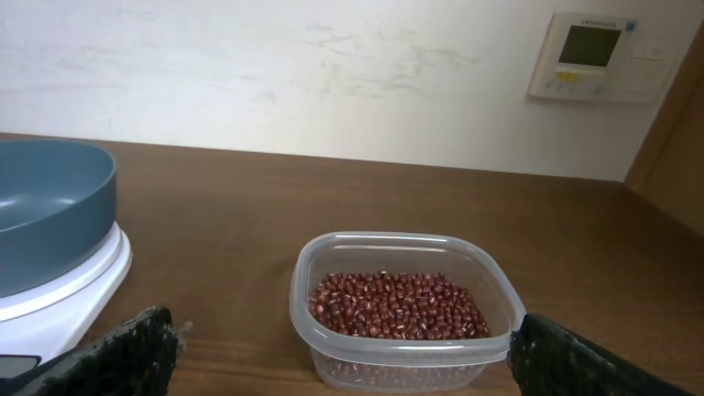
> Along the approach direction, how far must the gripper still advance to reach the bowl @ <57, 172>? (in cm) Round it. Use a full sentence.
Ignoring sideways offset, the bowl @ <57, 172> is ahead of the fingertips along the gripper's pointing direction by 25 cm.
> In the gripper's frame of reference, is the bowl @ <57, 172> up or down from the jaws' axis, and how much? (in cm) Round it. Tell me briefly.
Move 5 cm down.
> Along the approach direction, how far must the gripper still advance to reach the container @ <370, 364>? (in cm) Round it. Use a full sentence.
Ignoring sideways offset, the container @ <370, 364> is ahead of the fingertips along the gripper's pointing direction by 9 cm.
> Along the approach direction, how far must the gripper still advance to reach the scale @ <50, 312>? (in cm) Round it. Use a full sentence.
Ignoring sideways offset, the scale @ <50, 312> is ahead of the fingertips along the gripper's pointing direction by 13 cm.
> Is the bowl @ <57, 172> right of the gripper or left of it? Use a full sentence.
To grasp the bowl @ <57, 172>, the jaws have to slide left.
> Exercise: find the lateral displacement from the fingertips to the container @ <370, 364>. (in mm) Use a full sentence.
For the fingers to line up with the container @ <370, 364>, the hand should shift 13 mm right.
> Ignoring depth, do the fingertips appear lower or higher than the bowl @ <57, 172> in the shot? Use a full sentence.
The fingertips are lower in the shot.
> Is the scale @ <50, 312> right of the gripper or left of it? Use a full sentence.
Aligning the TCP with the scale @ <50, 312> requires a shift to the left.
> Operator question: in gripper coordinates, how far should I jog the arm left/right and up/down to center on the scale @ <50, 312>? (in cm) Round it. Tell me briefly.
The gripper should go 22 cm left and 11 cm down.
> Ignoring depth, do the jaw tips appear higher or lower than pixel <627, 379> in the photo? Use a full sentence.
The jaw tips are higher in the photo.
